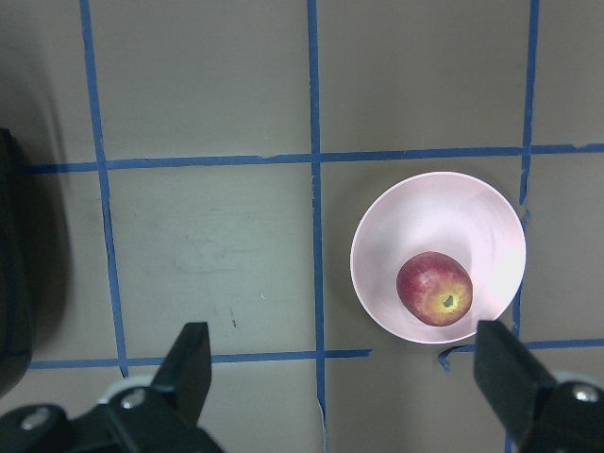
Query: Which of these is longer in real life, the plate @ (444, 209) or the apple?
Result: plate
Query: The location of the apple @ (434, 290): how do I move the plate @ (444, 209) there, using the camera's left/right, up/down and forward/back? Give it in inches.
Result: left: 1.0, down: 3.3, back: 2.1
